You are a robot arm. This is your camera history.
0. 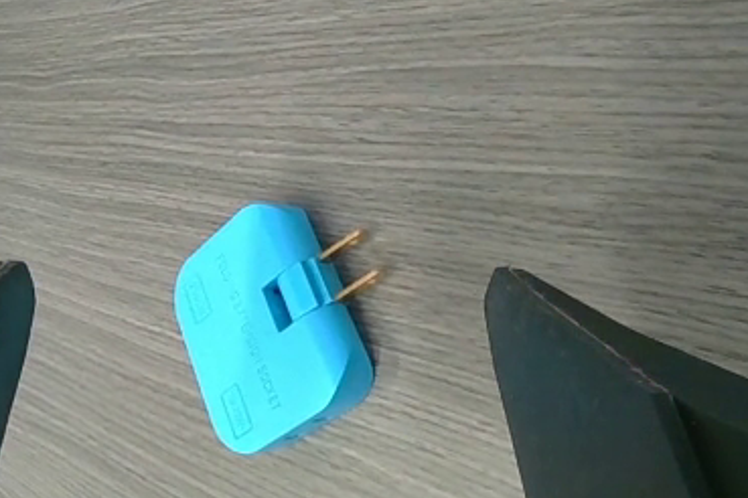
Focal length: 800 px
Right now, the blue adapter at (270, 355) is 82 mm from the gripper tips.
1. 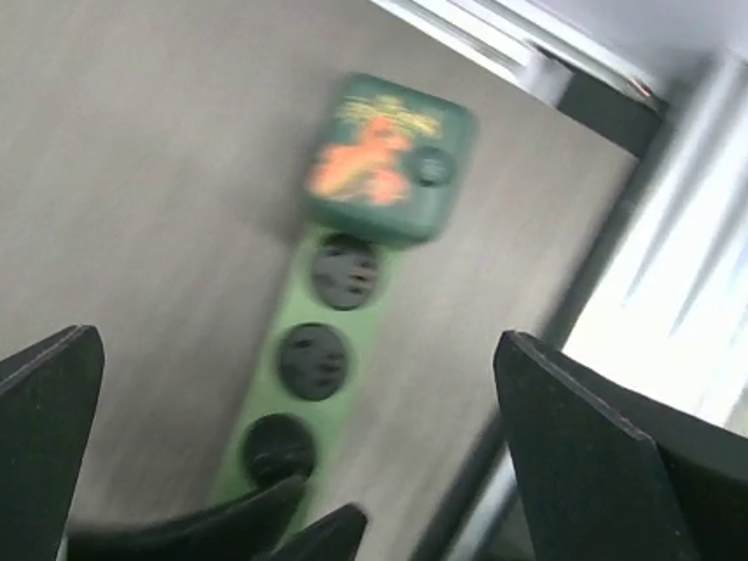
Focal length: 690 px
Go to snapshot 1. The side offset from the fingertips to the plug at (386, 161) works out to 32 mm to the right.
